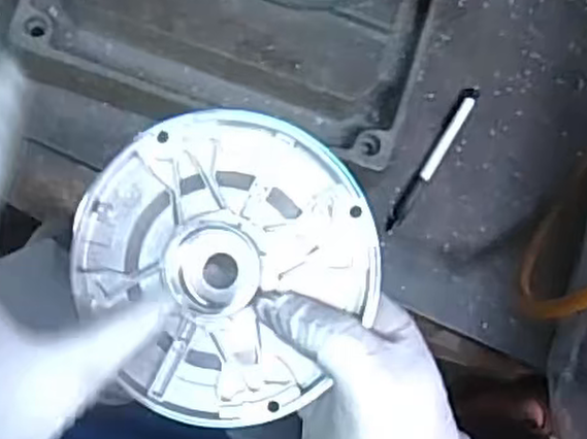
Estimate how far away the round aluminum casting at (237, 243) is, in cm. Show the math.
Edges: (225, 110), (225, 430)
Real size ≈ 15.0 cm
Size in pixels = 430 − 110 = 320 px
Focal length ≈ 740 px
Distance from the camera = focal length × real size ÷ size in pixels = 740 × 15.0 ÷ 320 = 34.7 cm
